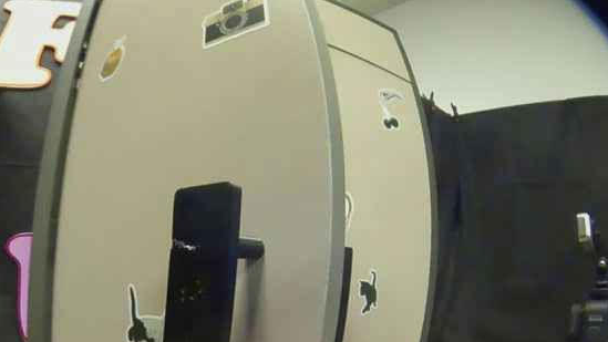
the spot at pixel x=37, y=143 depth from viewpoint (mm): 535
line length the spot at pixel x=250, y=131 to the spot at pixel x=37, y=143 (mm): 593
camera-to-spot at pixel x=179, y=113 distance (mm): 197
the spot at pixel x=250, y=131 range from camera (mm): 168
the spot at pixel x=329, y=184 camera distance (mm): 141
